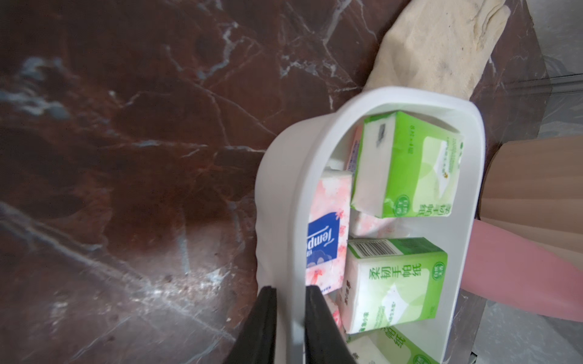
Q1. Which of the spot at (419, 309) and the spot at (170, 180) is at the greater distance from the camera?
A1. the spot at (419, 309)

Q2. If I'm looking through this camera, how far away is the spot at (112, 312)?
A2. ~9.9 centimeters

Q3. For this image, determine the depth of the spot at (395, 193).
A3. ~10.8 centimeters

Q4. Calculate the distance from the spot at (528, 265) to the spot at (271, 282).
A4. ~26.9 centimeters

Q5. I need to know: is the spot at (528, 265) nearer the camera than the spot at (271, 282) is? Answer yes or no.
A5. no

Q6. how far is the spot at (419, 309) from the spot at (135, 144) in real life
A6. ~19.9 centimeters

